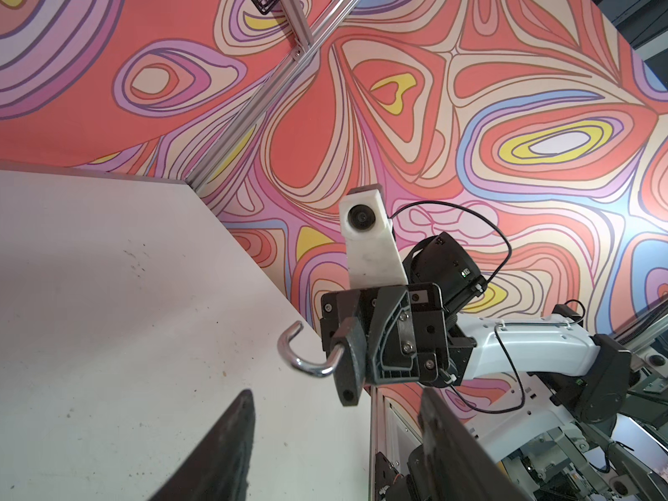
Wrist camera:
* **depth at the spot at [354, 61]:** 69 cm
* **depth at the spot at [645, 472]:** 56 cm
* **camera range to the spot at [453, 33]:** 64 cm
* **camera range to the spot at [477, 353]:** 32 cm
* **lens-to-spot at [578, 209] distance:** 65 cm
* **lens-to-spot at [214, 166] distance:** 77 cm
* **the spot at [241, 49] distance from viewpoint:** 58 cm
